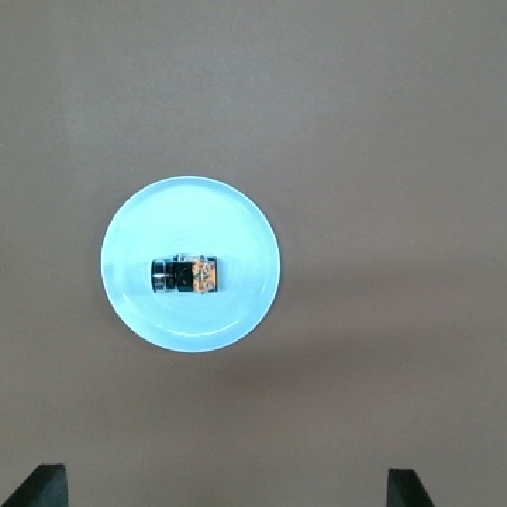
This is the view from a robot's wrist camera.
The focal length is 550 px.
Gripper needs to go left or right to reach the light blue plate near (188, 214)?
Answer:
Left.
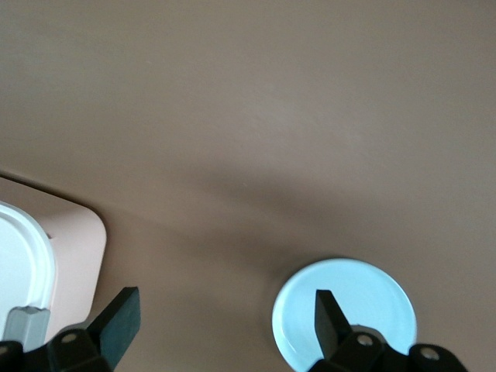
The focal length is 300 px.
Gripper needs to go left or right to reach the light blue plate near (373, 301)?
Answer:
Right.
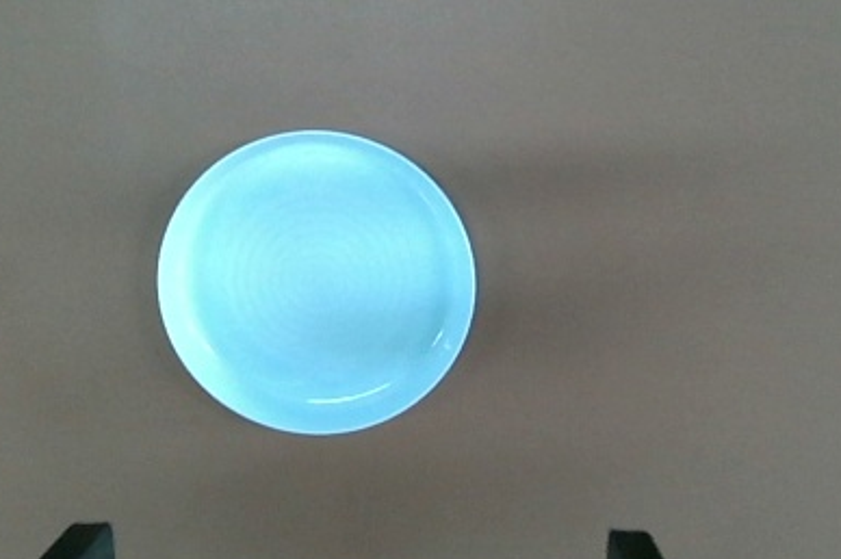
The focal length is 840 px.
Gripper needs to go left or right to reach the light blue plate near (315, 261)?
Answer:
Left.
